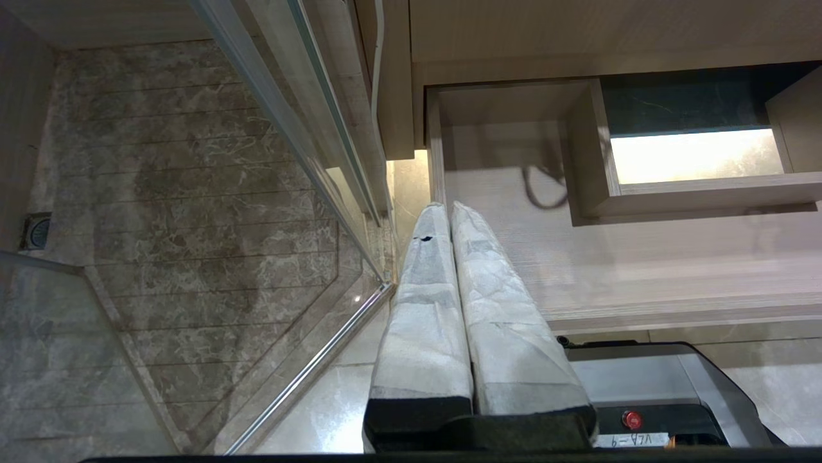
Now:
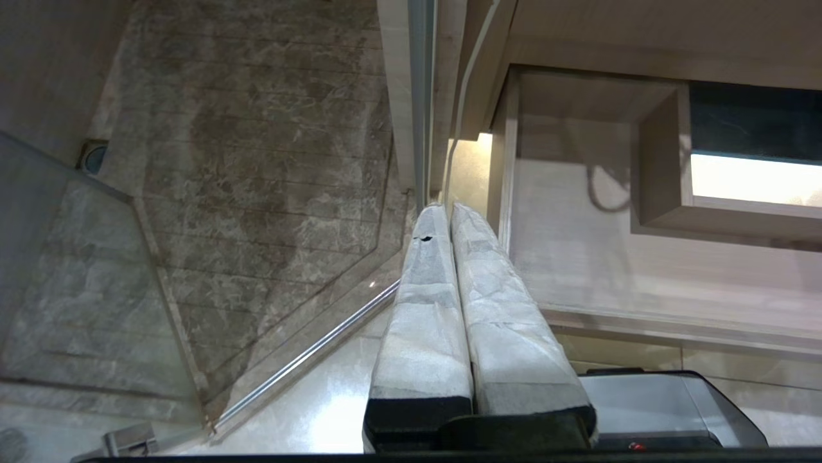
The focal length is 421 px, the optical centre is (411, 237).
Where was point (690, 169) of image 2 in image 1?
[612, 159]
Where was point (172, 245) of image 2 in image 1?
[132, 308]
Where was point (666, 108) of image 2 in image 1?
[584, 103]
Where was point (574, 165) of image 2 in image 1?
[508, 169]
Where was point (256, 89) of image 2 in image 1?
[194, 137]
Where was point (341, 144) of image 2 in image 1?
[287, 179]
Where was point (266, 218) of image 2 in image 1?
[223, 265]
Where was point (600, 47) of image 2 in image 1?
[503, 61]
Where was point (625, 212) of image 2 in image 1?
[565, 207]
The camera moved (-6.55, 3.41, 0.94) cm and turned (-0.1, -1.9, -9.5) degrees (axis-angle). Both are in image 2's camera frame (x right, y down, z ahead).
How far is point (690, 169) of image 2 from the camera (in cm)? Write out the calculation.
Same point in image 1: (612, 159)
Lens distortion: small
Without the rotation = (612, 159) rotated by (0.1, 1.9, 9.5) degrees = (640, 193)
Disparity in x = 640 − 690 = -50 px
Pixels from centre = 640 − 411 = 229 px
Depth = (focal length × move right − pixels from centre × move ahead) ÷ disparity = (421 × (-6.55) − 229 × 0.94) ÷ (-50) = (-2757.55 − 215.26) ÷ (-50) = -2972.81 ÷ (-50) = 59.5 cm
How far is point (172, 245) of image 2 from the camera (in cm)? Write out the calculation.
Same point in image 1: (132, 308)
Lens distortion: small
Without the rotation = (132, 308) rotated by (0.1, 1.9, 9.5) degrees = (144, 261)
Disparity in x = 144 − 172 = -28 px
Pixels from centre = 144 − 411 = -267 px
Depth = (focal length × move right − pixels from centre × move ahead) ÷ disparity = (421 × (-6.55) − (-267) × 0.94) ÷ (-28) = (-2757.55 − (-250.98)) ÷ (-28) = -2506.57 ÷ (-28) = 89.5 cm
